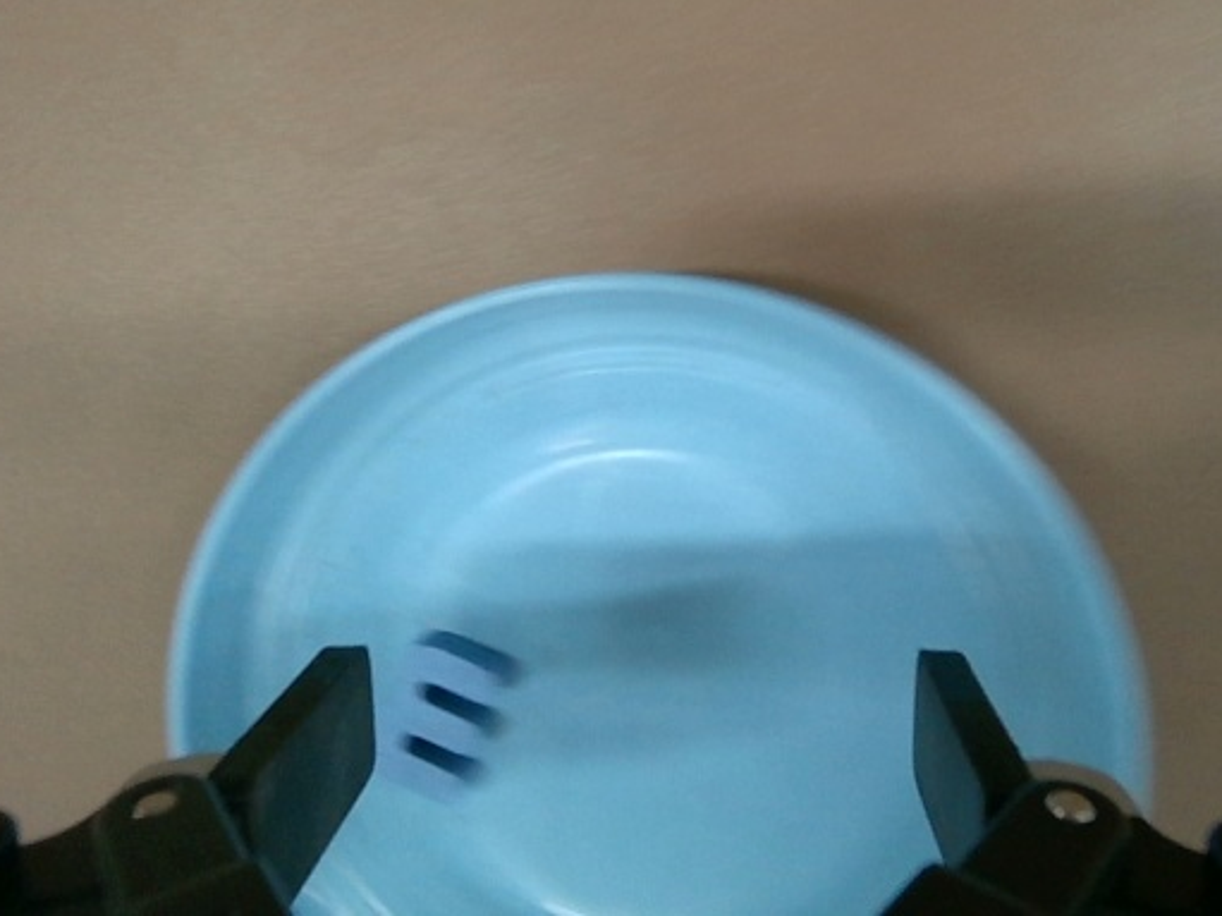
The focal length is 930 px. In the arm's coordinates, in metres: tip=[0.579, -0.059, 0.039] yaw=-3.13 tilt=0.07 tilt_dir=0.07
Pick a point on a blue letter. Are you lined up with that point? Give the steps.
Blue letter: at (455, 706)
Where the gripper would land: (668, 614)
Error right in the image ≈ -0.047 m
Error up in the image ≈ -0.020 m
Image right, in the arm's axes = (cos(yaw), sin(yaw)) = (cos(-3.13), sin(-3.13)) = (-1.000, -0.012)
Image up, in the arm's axes = (-sin(yaw), cos(yaw)) = (0.012, -1.000)
Move = error right * image right + error up * image up = -0.047 * (-1.000, -0.012) + (-0.020) * (0.012, -1.000) = (0.047, 0.021) m
Target = tip + move = (0.579, -0.059) + (0.047, 0.021) = (0.626, -0.038) m
Distance to move = sqrt(0.047^2 + 0.021^2) = 0.051 m
Lined up (within 0.02 m)? 0.051 >= 0.02, so no
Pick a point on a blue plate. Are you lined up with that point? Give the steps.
Blue plate: at (646, 486)
Where the gripper would land: (668, 614)
Error right in the image ≈ -0.004 m
Error up in the image ≈ 0.029 m
Image right, in the arm's axes = (cos(yaw), sin(yaw)) = (cos(-3.13), sin(-3.13)) = (-1.000, -0.012)
Image up, in the arm's axes = (-sin(yaw), cos(yaw)) = (0.012, -1.000)
Move = error right * image right + error up * image up = -0.004 * (-1.000, -0.012) + 0.029 * (0.012, -1.000) = (0.004, -0.029) m
Target = tip + move = (0.579, -0.059) + (0.004, -0.029) = (0.583, -0.088) m
Distance to move = sqrt(0.004^2 + (-0.029)^2) = 0.029 m
Lined up (within 0.02 m)? 0.029 >= 0.02, so no
